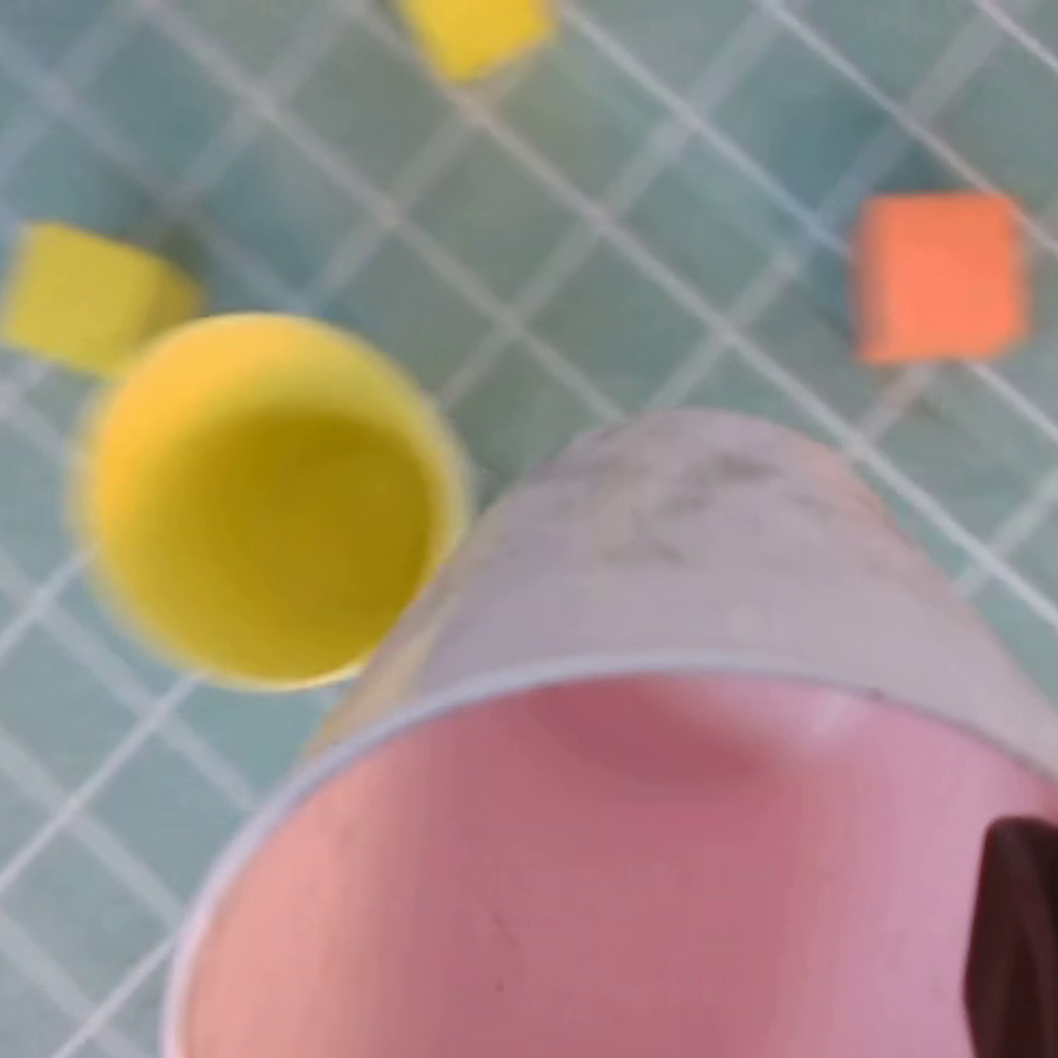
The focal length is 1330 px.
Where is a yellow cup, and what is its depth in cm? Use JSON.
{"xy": [270, 494], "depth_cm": 35.0}
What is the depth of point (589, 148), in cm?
40.8
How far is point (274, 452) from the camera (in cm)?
34.4
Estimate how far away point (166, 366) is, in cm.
28.8
